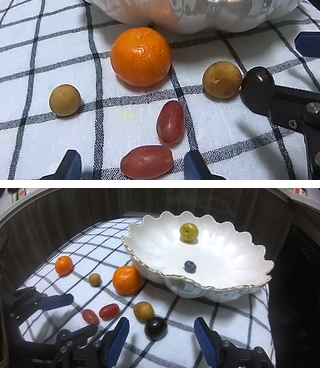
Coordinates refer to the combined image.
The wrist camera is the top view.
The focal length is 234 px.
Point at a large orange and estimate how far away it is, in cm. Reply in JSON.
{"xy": [141, 58], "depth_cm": 15.4}
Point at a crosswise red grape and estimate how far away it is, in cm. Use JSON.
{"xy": [147, 163], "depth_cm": 12.3}
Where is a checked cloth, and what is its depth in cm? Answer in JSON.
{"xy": [21, 50], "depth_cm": 22.4}
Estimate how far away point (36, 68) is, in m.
0.202
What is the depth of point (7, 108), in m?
0.176
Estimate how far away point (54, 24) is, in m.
0.248
